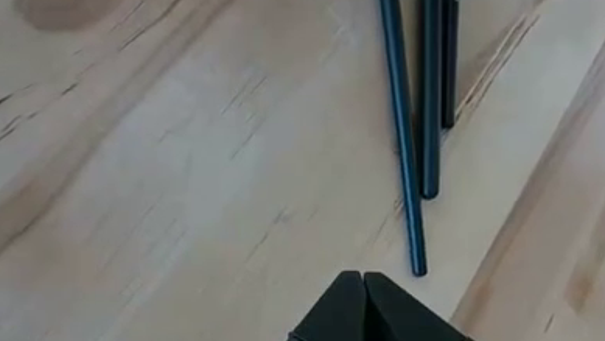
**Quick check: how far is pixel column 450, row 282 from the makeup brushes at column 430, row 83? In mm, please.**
73 millimetres

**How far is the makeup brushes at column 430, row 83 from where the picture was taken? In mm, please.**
182 millimetres

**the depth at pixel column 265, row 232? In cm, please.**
15.2 centimetres

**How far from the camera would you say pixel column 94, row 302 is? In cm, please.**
12.9 centimetres

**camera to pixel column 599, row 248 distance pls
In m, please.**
0.218 metres

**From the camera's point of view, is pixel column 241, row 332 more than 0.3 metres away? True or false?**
False

